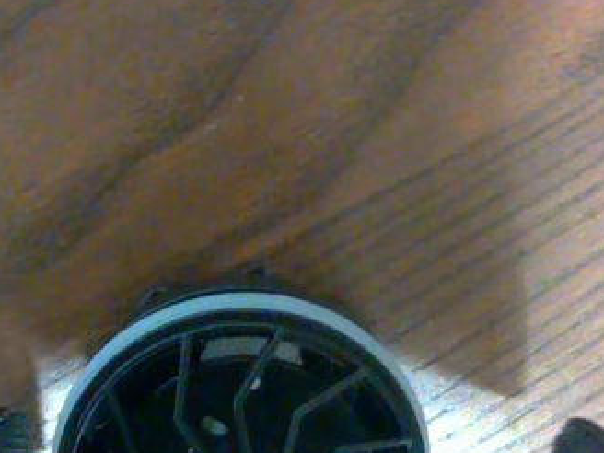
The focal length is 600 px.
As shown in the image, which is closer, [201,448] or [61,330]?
[201,448]

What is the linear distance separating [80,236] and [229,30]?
39 millimetres

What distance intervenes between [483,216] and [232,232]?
0.136 ft

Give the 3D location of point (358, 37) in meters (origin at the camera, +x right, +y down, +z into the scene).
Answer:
(0.009, -0.029, 0.092)

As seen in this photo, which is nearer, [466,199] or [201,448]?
[201,448]

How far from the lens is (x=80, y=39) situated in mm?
87

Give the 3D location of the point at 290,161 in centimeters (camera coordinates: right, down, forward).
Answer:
(-0.2, -1.0, 9.4)

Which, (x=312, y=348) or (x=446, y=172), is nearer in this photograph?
(x=312, y=348)

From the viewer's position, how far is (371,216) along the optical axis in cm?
9.7

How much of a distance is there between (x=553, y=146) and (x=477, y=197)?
0.015 m

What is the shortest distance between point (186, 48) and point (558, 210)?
0.216ft

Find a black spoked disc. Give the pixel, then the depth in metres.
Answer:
(238, 413), 0.075 metres

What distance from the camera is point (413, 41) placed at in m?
0.093

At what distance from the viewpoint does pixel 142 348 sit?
75 millimetres

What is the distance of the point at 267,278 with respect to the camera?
3.83 inches

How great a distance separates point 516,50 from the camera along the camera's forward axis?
95mm

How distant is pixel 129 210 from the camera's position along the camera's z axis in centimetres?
9.3

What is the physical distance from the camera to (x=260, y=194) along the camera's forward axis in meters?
0.095
